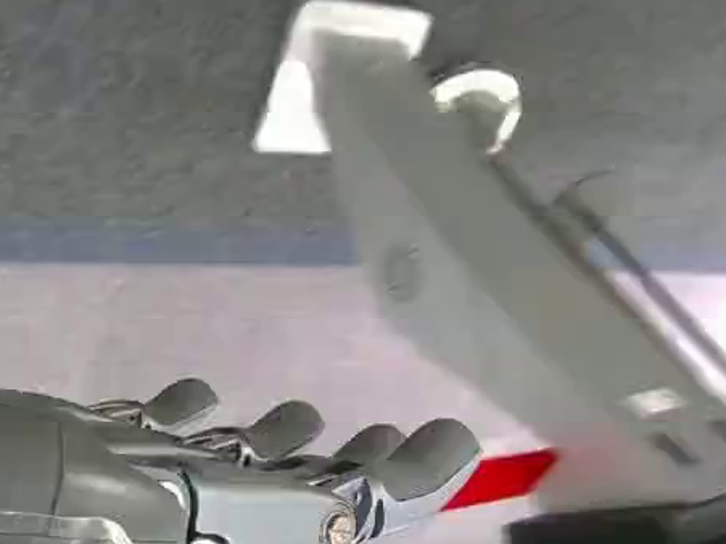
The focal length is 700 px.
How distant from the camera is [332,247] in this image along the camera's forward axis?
1774 millimetres

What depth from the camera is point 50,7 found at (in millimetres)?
1061

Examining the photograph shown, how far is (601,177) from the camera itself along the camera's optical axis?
2.08m

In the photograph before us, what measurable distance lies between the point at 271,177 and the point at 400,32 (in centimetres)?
40.3

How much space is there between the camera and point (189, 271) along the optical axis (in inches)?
63.34

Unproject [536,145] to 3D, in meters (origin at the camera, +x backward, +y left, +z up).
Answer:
(-1.854, -0.436, 0.323)

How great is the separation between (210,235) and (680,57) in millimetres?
1256

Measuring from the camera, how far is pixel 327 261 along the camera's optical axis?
1810mm

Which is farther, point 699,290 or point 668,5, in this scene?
point 699,290

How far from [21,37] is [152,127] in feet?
0.96

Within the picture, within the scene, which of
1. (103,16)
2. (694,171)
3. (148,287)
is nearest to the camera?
(103,16)

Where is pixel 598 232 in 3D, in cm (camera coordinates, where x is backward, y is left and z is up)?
(-225.6, -71.1, 12.1)

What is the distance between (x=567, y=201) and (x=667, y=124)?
32.8cm

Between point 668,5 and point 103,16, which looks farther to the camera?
point 668,5

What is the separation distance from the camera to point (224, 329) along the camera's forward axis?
1822 mm

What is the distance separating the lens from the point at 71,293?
149.4cm

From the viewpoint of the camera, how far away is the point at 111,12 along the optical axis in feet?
3.66

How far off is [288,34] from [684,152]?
139.7 cm

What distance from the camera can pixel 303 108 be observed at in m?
1.39

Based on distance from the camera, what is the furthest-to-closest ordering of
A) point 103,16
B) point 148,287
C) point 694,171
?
1. point 694,171
2. point 148,287
3. point 103,16

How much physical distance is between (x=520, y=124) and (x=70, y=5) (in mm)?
1104

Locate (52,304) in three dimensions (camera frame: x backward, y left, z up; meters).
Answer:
(-1.493, 0.701, -0.075)
